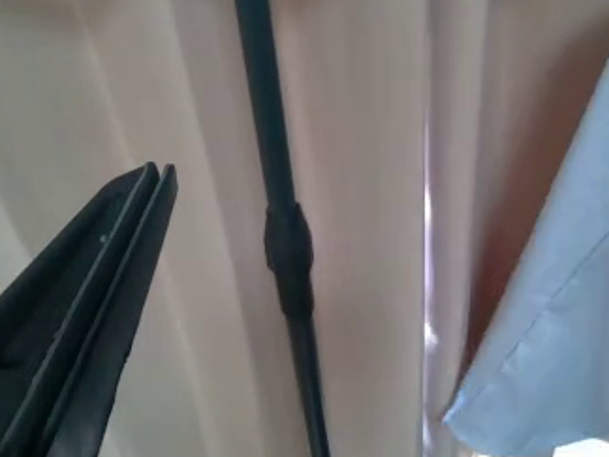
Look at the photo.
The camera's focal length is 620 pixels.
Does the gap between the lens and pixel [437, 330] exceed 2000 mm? No
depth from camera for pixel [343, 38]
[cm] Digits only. 57.7
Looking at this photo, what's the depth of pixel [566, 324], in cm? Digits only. 69.3
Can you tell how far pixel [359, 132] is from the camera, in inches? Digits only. 25.1
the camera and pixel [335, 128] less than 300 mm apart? No
